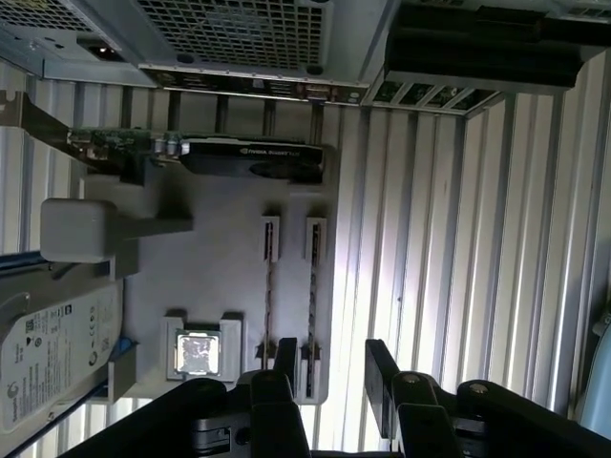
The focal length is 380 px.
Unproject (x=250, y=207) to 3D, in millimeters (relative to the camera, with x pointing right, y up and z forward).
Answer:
(-45, 20, 304)

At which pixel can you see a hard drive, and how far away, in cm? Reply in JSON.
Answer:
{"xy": [48, 353], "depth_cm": 22.2}

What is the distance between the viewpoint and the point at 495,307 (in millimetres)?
321

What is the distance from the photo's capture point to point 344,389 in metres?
0.322

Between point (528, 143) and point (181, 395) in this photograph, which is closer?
point (181, 395)

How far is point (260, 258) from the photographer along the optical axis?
307 mm

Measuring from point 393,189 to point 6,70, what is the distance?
0.329 meters

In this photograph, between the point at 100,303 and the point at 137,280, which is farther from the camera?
the point at 137,280

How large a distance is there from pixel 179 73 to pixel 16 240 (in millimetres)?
198

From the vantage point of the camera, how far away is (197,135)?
0.231 m

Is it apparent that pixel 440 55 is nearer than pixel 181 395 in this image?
No

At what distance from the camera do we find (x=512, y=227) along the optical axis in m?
0.317

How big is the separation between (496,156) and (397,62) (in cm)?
18.2

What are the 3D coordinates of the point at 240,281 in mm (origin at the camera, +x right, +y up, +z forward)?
(-54, -39, 308)

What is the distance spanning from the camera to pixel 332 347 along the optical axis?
31.9 centimetres

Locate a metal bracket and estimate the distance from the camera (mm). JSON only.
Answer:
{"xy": [42, 125], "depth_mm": 203}

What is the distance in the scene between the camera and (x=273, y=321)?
311 millimetres

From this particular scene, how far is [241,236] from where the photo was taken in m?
0.306

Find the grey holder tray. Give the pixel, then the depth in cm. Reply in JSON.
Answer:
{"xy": [221, 277], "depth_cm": 30.8}

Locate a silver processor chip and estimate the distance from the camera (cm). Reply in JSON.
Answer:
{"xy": [199, 351], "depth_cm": 30.1}

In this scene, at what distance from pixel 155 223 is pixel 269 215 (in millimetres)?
96
